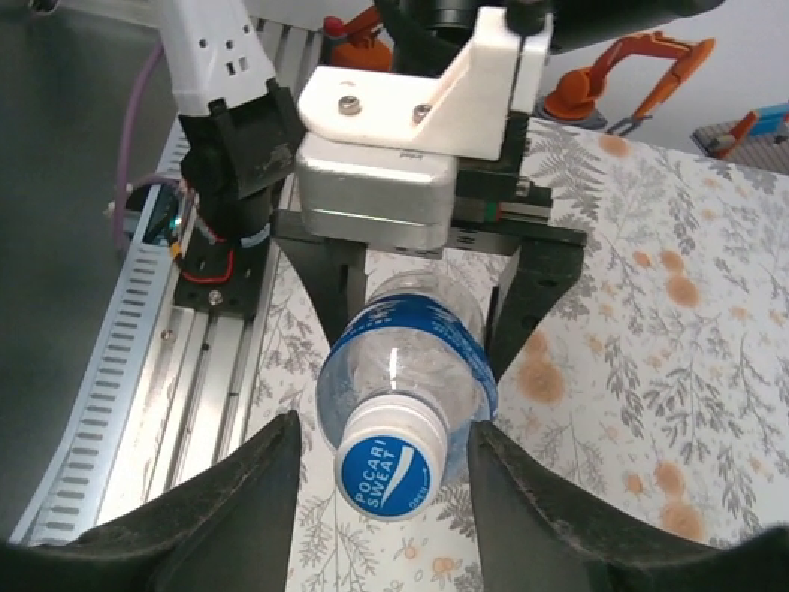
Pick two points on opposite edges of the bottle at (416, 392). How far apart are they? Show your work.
True size ≈ 6.3 cm
Endpoints: (317, 416), (492, 375)
Apparent size = √((492 − 317)² + (416 − 375)²) = 180 px
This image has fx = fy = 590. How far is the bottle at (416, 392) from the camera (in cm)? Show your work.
Distance from the camera = focal length × true size / apparent size = 590 × 6.3 / 180 = 20.6 cm
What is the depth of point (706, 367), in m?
0.59
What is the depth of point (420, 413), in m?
0.17
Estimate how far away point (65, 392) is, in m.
0.45
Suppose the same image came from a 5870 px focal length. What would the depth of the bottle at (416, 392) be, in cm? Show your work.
Distance from the camera = focal length × true size / apparent size = 5870 × 6.3 / 180 = 205.4 cm
